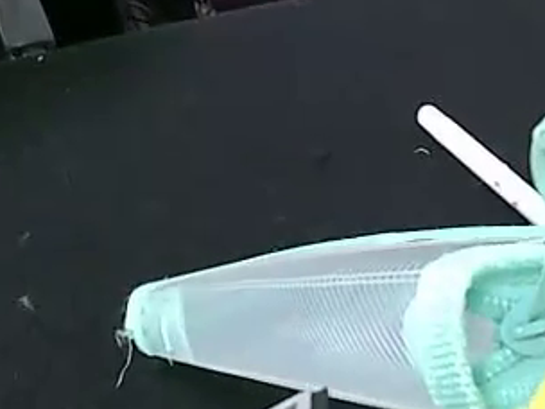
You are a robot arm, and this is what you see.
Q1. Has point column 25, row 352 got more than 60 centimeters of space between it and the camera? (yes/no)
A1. No

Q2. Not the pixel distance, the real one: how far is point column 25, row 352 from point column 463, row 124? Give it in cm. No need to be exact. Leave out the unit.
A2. 23

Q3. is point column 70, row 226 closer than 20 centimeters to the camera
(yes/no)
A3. No

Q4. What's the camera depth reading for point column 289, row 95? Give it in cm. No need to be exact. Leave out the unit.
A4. 43

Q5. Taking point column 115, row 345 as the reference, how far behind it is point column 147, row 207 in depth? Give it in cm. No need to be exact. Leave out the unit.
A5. 5

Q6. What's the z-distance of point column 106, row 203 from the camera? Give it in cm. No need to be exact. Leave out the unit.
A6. 38

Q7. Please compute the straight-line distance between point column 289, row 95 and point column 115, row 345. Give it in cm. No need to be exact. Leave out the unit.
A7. 17

